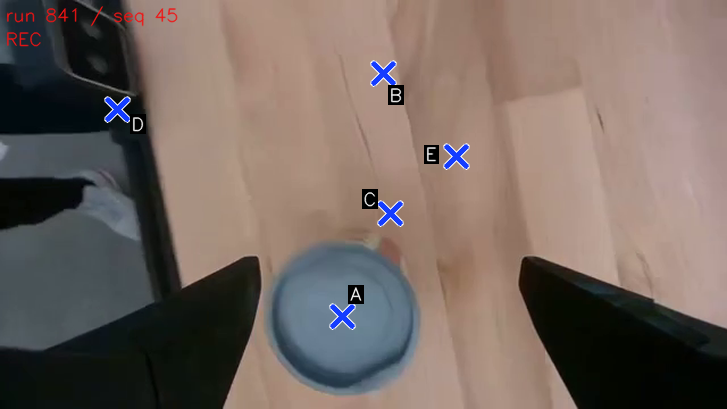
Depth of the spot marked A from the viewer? approximately 15.1 centimetres
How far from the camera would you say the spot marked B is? approximately 20.6 centimetres
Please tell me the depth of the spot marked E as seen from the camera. approximately 20.3 centimetres
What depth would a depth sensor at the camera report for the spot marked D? approximately 20.6 centimetres
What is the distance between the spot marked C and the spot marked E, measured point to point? approximately 4.8 centimetres
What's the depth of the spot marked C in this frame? approximately 20.7 centimetres
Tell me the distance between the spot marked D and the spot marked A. approximately 17.2 centimetres
